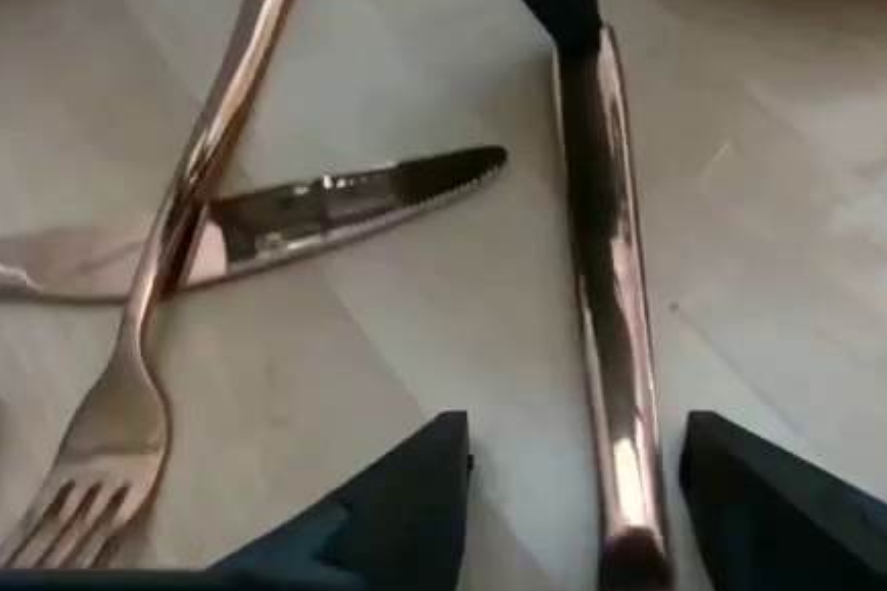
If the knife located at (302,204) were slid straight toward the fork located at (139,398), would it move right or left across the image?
left
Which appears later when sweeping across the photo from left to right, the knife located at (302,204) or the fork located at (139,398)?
the knife
